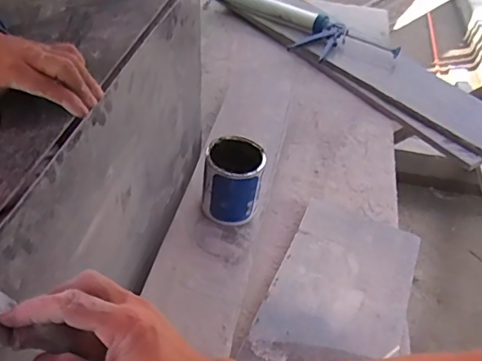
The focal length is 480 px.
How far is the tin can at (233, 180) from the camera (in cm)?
82.3
